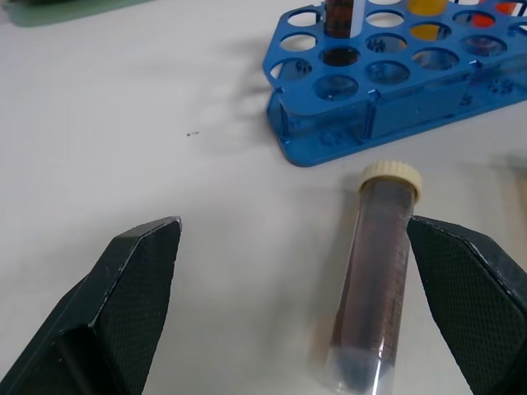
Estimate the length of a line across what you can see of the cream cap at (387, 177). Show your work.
Real span ≈ 3.1 cm
Opposite edges: (363, 172), (421, 184)
Apparent span = √((421 − 363)² + (184 − 172)²) = 59 px
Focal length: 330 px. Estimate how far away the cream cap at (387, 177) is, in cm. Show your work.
Depth = focal length × real span ÷ apparent span = 330 × 3.1 ÷ 59 = 17.3 cm
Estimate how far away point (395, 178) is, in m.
0.176
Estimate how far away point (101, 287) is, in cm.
6.2
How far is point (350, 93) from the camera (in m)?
0.206
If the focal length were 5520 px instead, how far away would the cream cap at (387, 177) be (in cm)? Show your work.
Depth = focal length × real span ÷ apparent span = 5520 × 3.1 ÷ 59 = 290.0 cm
